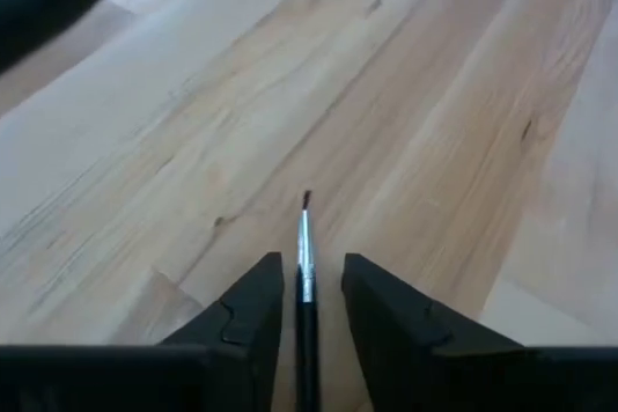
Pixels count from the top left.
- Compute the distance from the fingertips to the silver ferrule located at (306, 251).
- approx. 0.008 meters
